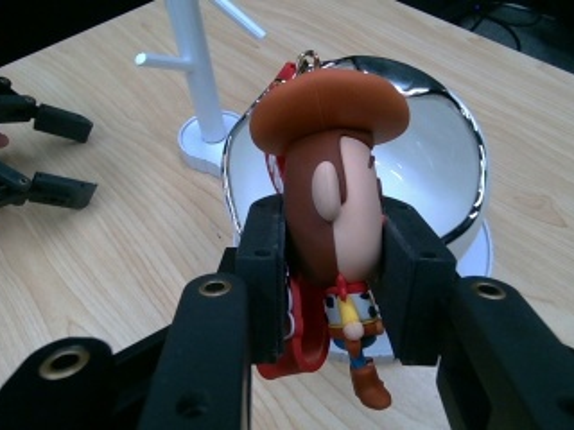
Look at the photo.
Prompt: hey which is further back, the spot at (434,111) or the spot at (345,111)
A) the spot at (345,111) B) the spot at (434,111)
Response: B) the spot at (434,111)

Prompt: which is deeper the spot at (162,22) or the spot at (187,266)
A) the spot at (187,266) B) the spot at (162,22)
Response: B) the spot at (162,22)

Prompt: The spot at (411,386): how much farther than the spot at (483,326)?
A) 0.15 metres B) 0.09 metres
Response: A) 0.15 metres

Prompt: Along the viewing direction, how far away is the spot at (400,321)?
A) 0.08 metres B) 0.17 metres C) 0.35 metres D) 0.04 metres
Response: A) 0.08 metres

Prompt: If you stretched a string from the spot at (345,111) straight to the spot at (187,266), how long would it be?
A) 0.20 metres B) 0.11 metres C) 0.05 metres
Response: A) 0.20 metres

